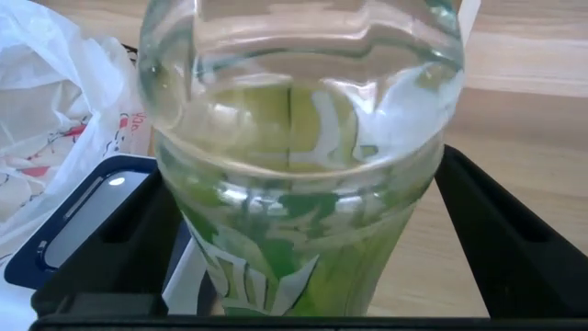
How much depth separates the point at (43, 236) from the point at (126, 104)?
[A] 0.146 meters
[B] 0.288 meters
A
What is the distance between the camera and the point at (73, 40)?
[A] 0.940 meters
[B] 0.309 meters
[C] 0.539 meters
B
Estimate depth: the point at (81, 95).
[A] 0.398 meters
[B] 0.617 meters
A
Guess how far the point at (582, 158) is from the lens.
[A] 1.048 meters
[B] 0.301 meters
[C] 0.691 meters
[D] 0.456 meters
B
